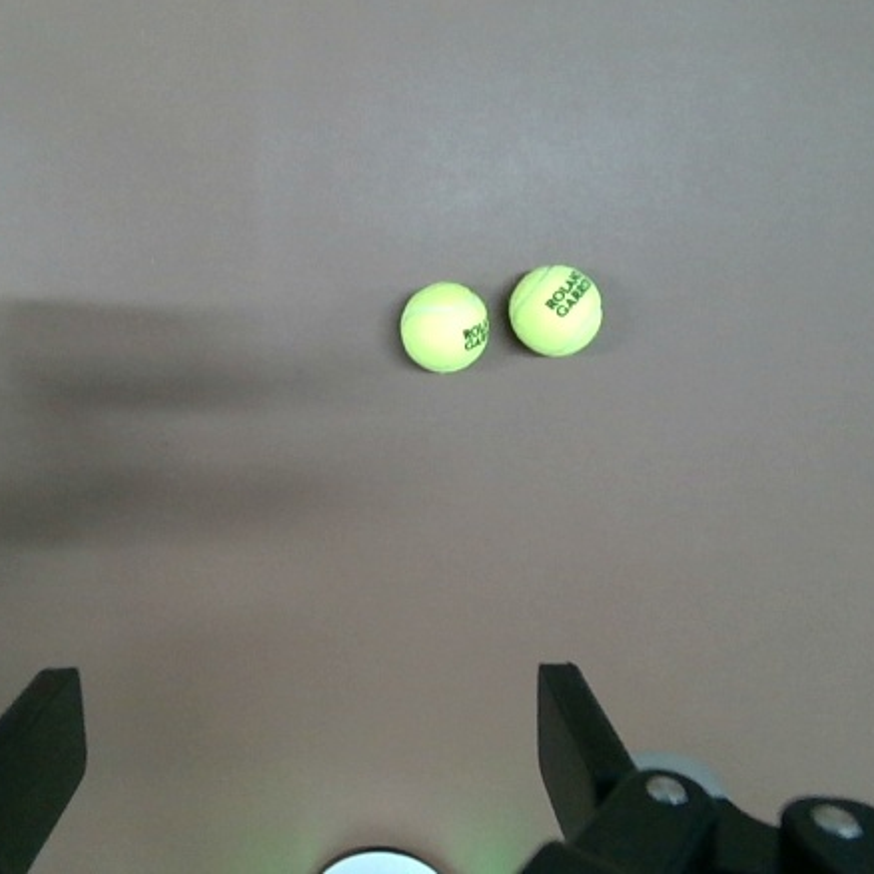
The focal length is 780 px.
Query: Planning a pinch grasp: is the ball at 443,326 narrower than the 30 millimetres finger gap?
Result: no
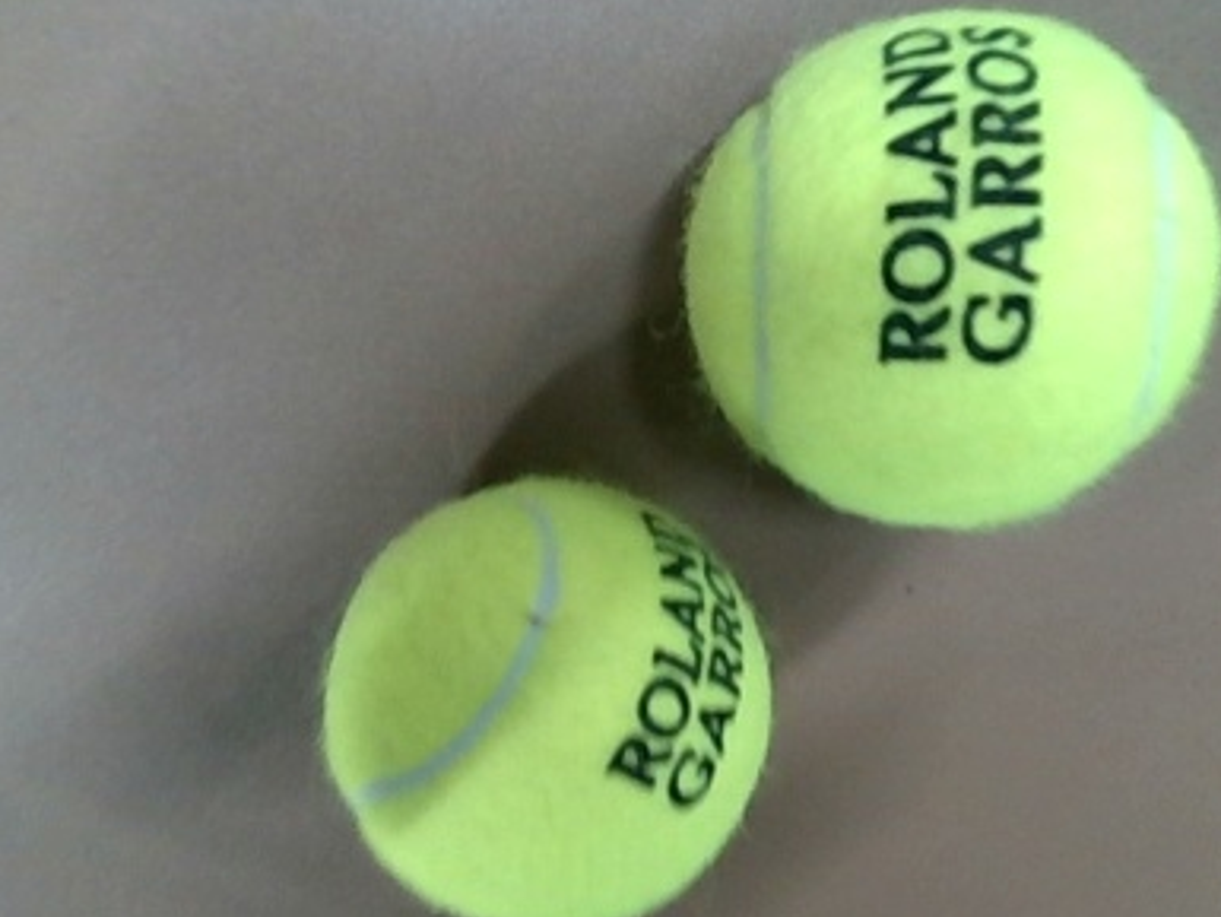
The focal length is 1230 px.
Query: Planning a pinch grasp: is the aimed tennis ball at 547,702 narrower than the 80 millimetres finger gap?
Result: yes
